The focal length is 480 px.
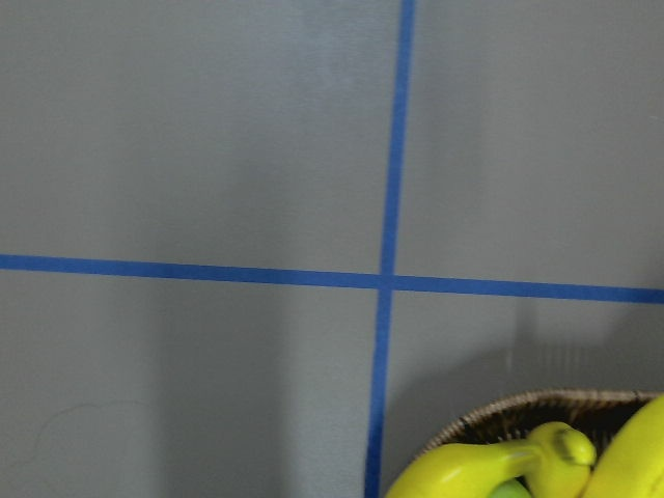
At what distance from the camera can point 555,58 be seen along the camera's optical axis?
0.327 meters

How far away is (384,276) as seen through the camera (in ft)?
1.075

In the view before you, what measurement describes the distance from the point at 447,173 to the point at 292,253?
12.0 centimetres

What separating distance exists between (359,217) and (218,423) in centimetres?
17.1

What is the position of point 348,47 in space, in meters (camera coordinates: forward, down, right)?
(0.328, -0.137, 0.011)

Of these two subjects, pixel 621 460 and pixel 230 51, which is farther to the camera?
pixel 230 51

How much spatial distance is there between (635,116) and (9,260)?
0.442 metres

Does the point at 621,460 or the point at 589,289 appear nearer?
the point at 621,460

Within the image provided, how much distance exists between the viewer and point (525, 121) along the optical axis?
327mm

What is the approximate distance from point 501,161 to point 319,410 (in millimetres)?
211

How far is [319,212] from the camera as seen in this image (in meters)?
0.328

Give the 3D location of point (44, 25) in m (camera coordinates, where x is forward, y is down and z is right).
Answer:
(0.329, -0.154, -0.199)

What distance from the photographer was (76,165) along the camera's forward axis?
32.9 centimetres

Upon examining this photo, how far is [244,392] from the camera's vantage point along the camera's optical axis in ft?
1.075

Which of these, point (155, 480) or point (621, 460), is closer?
point (621, 460)

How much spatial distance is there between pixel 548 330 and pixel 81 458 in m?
0.332

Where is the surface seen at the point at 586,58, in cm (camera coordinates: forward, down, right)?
(32.7, -13.0, 17.5)

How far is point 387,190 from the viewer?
32.8 cm

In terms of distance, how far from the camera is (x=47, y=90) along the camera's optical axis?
329 millimetres

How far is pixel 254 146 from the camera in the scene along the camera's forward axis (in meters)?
0.329

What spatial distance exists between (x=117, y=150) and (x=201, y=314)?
0.127m
